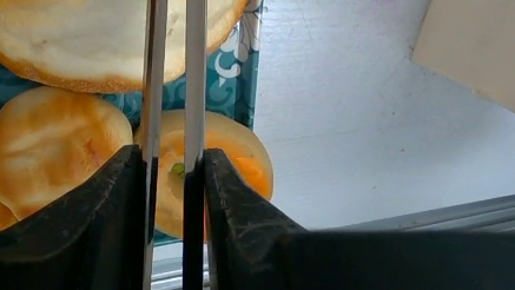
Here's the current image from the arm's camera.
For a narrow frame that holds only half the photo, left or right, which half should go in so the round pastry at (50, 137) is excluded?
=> Right
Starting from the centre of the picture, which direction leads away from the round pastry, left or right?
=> Right
